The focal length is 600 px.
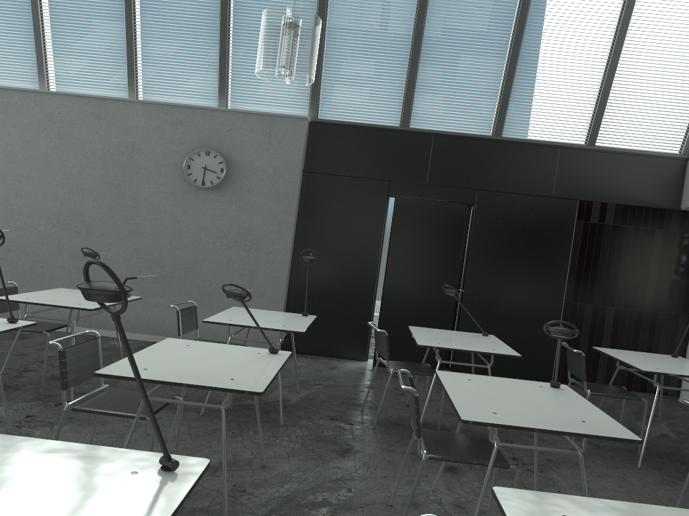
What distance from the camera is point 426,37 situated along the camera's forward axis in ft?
20.1

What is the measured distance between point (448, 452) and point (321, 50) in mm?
4702

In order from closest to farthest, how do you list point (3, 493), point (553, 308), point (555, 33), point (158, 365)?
point (3, 493), point (158, 365), point (555, 33), point (553, 308)

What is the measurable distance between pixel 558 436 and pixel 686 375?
1.04 metres

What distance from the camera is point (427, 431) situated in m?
2.93

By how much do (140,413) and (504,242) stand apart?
15.5ft

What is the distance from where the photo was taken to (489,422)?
2.32 meters

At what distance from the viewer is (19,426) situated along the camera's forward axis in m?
3.53

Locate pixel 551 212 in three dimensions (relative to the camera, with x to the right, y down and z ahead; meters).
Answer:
(2.21, -0.48, 6.36)

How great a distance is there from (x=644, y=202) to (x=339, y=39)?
3.64 m

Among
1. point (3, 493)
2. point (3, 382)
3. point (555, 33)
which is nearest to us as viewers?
point (3, 493)

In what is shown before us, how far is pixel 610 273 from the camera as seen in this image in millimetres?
6345

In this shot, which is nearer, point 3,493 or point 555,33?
point 3,493

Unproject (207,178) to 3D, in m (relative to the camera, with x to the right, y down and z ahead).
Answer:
(-1.43, -0.83, 6.21)

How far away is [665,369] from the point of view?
4061 mm

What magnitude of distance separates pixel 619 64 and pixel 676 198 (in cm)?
154

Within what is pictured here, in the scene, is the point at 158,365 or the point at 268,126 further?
the point at 268,126

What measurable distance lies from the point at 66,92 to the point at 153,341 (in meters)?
2.80

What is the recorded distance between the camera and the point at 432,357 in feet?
21.2

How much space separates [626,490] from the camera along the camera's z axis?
3.56m

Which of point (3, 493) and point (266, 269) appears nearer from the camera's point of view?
point (3, 493)

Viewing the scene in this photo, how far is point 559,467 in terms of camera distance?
383cm

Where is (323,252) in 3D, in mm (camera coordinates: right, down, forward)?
(-222, -55, 6465)
